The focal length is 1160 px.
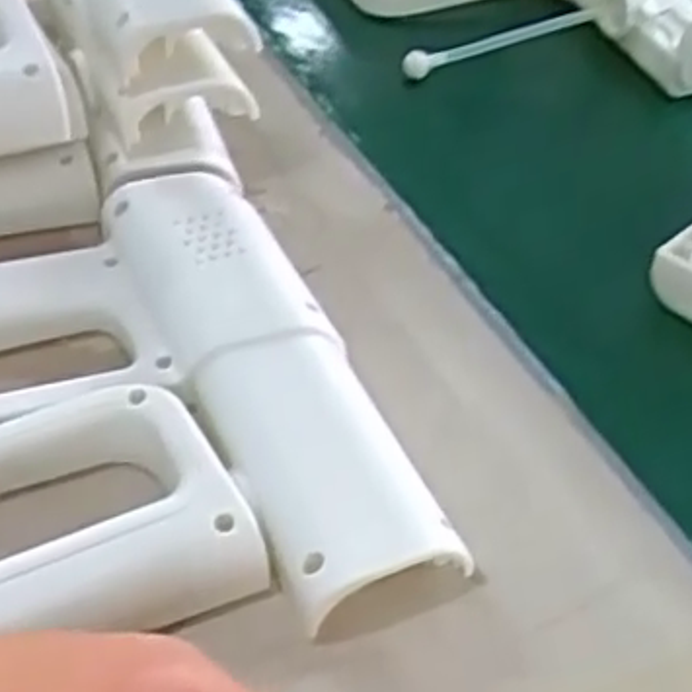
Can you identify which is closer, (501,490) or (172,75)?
(501,490)

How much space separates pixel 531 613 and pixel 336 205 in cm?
20.3

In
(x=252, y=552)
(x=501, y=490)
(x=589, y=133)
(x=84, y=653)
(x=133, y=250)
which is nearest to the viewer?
(x=84, y=653)

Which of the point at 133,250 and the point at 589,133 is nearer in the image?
the point at 133,250

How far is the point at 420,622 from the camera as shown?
0.381m

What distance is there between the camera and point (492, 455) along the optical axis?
42.4 centimetres

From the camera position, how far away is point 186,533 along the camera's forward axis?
370 millimetres

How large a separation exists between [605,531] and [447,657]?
0.246ft

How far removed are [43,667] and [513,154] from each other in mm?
453

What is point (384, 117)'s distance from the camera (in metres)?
0.629

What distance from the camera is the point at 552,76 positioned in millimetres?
634

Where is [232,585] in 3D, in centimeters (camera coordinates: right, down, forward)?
(-3.7, 7.8, 37.5)

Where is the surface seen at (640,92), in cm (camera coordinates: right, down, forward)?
(16.3, -14.1, 64.3)

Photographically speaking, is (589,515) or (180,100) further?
(180,100)

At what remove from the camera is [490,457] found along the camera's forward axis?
42.3cm

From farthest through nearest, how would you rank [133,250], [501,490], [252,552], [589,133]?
1. [589,133]
2. [133,250]
3. [501,490]
4. [252,552]

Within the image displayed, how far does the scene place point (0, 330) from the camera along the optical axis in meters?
0.443

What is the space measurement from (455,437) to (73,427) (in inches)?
5.42

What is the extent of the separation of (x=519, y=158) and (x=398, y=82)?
0.080 m

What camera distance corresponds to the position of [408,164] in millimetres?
640

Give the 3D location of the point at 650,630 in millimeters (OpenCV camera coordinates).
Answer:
(99, 92, 378)

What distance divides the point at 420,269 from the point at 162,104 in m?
0.129

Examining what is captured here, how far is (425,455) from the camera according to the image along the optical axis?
42.2cm
